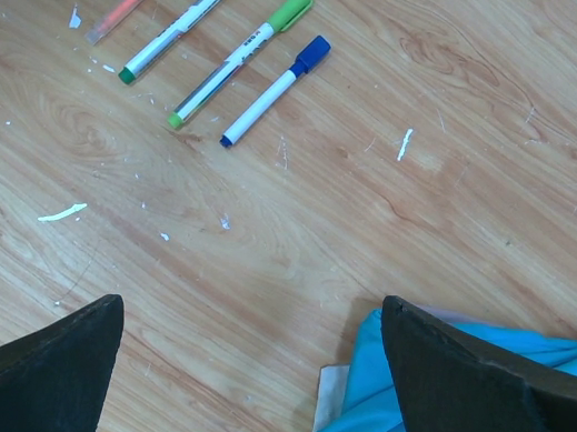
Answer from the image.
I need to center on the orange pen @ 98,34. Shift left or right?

left

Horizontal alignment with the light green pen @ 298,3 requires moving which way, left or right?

right

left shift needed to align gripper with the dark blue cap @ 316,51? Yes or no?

no

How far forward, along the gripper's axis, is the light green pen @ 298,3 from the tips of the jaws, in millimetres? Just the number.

250

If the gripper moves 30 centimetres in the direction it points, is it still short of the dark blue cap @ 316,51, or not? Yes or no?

no

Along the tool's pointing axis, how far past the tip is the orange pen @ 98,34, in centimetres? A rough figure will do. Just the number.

23

